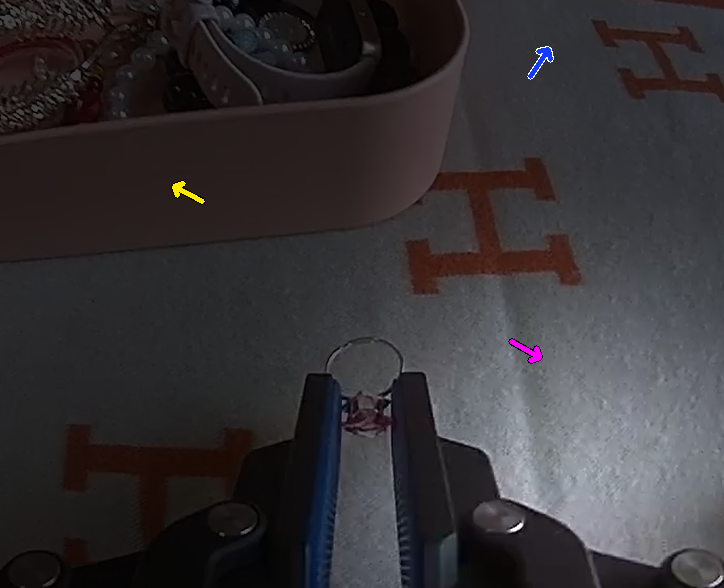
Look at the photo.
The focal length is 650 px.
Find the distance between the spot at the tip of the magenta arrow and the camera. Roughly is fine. 16 centimetres
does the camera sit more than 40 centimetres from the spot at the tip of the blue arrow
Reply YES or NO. NO
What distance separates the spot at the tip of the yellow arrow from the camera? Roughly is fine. 15 centimetres
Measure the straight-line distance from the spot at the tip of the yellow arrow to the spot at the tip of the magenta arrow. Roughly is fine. 10 centimetres
